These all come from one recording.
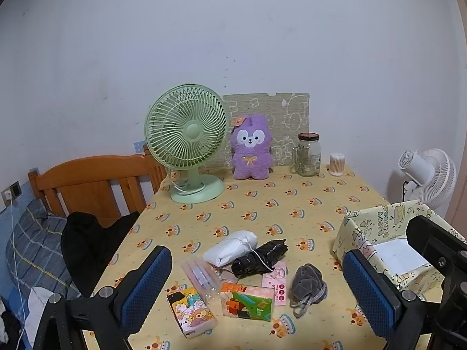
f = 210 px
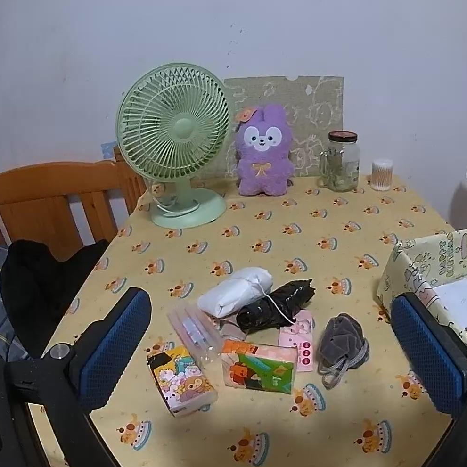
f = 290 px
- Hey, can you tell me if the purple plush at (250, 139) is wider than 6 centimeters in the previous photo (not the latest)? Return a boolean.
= True
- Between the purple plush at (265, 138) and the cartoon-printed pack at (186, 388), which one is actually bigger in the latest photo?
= purple plush
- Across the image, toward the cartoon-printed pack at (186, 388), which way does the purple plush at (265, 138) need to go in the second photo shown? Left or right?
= left
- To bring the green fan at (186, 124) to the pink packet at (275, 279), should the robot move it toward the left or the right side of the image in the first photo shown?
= right
